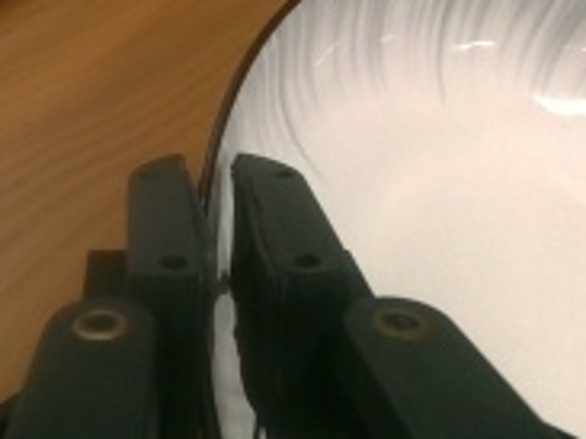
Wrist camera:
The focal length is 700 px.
camera to the plate @ x=552, y=219 distance pls
(Unit: centimetres)
=> 17.9 centimeters.
How far back from the lens is the surface at x=88, y=360 in centimetres?
=> 6.2 centimeters.
Is the surface at x=296, y=110 located more distant from the camera compared to the surface at x=501, y=68?
=> Nope.
I'd like the distance from the camera to the surface at x=100, y=14. (Unit: centimetres)
=> 14.4 centimeters.
What's the z-distance of the surface at x=456, y=110 from the camera in centimetres?
=> 17.4 centimeters.
Compute the depth of the surface at x=206, y=222 in camera coordinates. (Unit: centimetres)
=> 8.9 centimeters.
What's the depth of the surface at x=411, y=184 in this frame in centimetres?
=> 15.7 centimeters.
